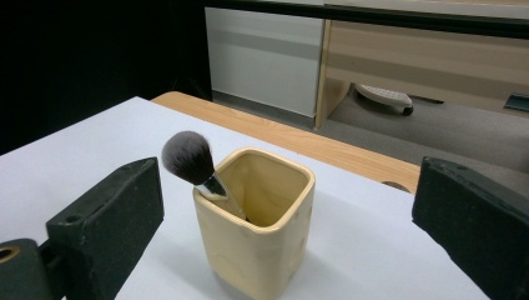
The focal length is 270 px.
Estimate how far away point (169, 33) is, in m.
1.43
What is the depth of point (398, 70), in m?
1.25
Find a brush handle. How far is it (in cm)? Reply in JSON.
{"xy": [213, 190], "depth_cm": 20.8}
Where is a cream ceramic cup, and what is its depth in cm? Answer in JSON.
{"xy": [256, 249], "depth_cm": 19.0}
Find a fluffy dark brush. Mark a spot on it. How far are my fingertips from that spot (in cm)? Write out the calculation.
Where the fingertips would meet: pixel (285, 165), depth: about 11.2 cm
Fluffy dark brush: pixel (186, 153), depth: about 18.4 cm
Forward = object depth - fingertip depth = 18.4 - 11.2 = 7.2 cm
Right of the fingertips: about -6.1 cm
Down from the fingertips: about -0.4 cm
Straight-line distance = sqrt(forward^2 + right^2 + down^2) = sqrt(7.2^2 + (-6.1)^2 + (-0.4)^2) = 9.4 cm
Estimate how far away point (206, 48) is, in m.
1.48
